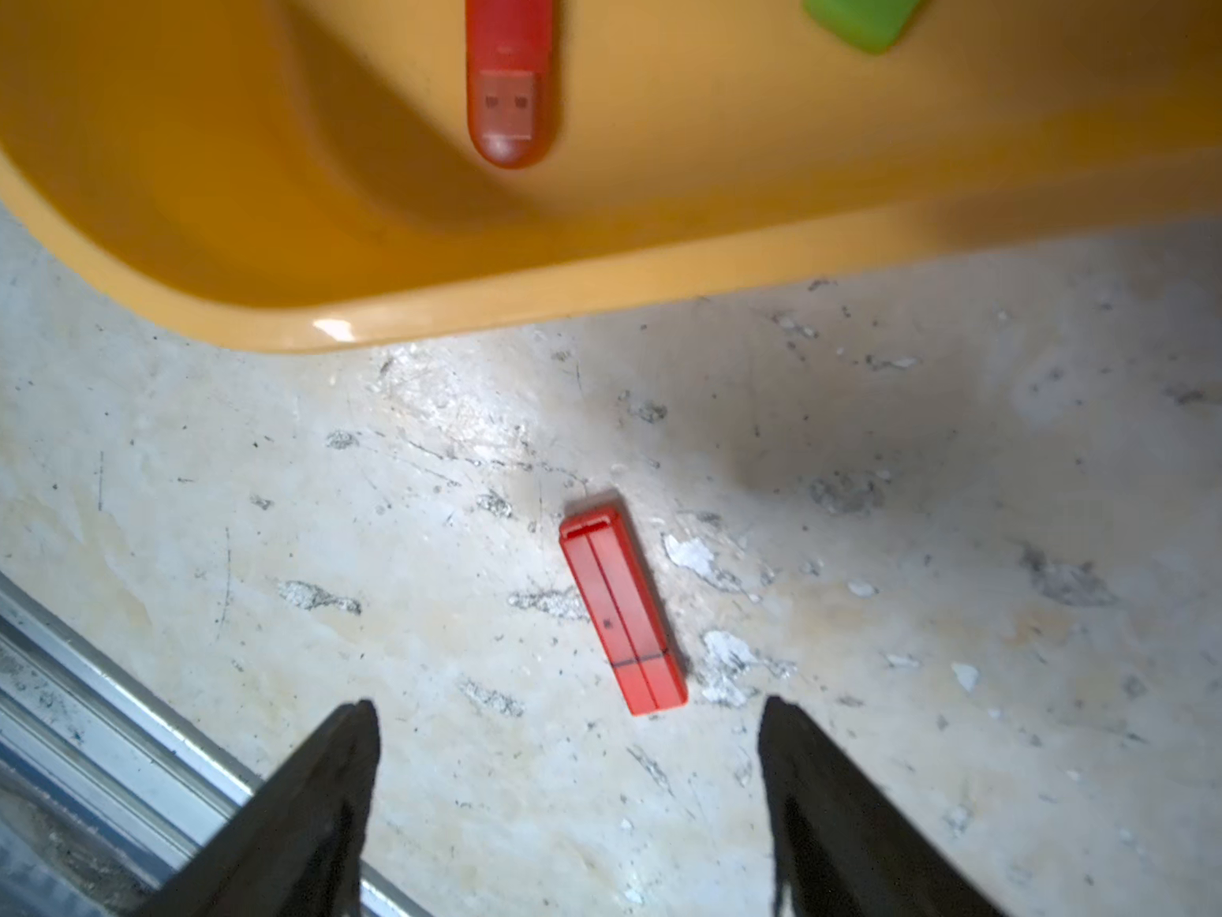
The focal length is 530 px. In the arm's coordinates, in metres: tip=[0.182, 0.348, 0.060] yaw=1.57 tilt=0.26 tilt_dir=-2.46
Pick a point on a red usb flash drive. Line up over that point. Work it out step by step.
Red usb flash drive: at (593, 533)
Spot straight below the gripper: (593, 600)
Error right in the image: about -0.001 m
Error up in the image: about 0.018 m
Image right, in the arm's axes = (cos(yaw), sin(yaw)) = (cos(1.57), sin(1.57)) = (0.001, 1.000)
Image up, in the arm's axes = (-sin(yaw), cos(yaw)) = (-1.000, 0.001)
Move = error right * image right + error up * image up = -0.001 * (0.001, 1.000) + 0.018 * (-1.000, 0.001) = (-0.018, -0.001) m
Goal = tip + move = (0.182, 0.348) + (-0.018, -0.001) = (0.164, 0.347) m
Length of the move = sqrt((-0.018)^2 + (-0.001)^2) = 0.018 m
Lined up to begin with (within 0.02 m)? 0.018 < 0.02, so yes
